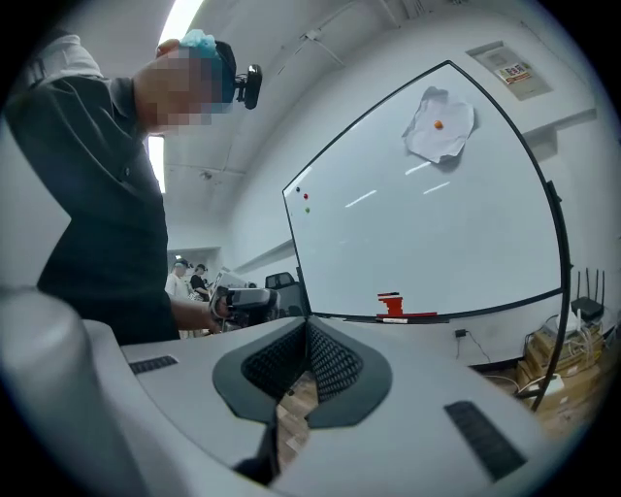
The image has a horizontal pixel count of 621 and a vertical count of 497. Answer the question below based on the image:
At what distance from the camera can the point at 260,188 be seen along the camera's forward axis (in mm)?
2061

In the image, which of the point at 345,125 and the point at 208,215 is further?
the point at 208,215

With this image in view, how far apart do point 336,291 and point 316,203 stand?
1.634 ft

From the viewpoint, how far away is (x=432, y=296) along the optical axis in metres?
0.422

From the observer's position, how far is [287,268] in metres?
1.911

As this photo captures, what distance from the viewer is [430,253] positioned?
1.398 feet

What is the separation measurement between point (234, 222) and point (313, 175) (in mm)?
2664

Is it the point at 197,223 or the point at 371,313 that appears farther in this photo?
the point at 197,223

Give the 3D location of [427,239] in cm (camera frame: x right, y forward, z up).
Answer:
(40.7, 42.9, 2.8)

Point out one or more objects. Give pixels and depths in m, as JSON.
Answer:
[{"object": "whiteboard marker", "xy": [392, 320], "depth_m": 0.529}]

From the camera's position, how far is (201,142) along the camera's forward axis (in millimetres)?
1497

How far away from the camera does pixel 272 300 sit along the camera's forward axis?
212mm

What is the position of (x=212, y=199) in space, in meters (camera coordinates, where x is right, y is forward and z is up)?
(-2.161, 2.848, 1.068)

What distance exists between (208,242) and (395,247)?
379.4 centimetres

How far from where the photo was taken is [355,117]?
954 mm

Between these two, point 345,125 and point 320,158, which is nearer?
point 320,158

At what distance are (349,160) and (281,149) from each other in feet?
4.722

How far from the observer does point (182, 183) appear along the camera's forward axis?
208.7cm
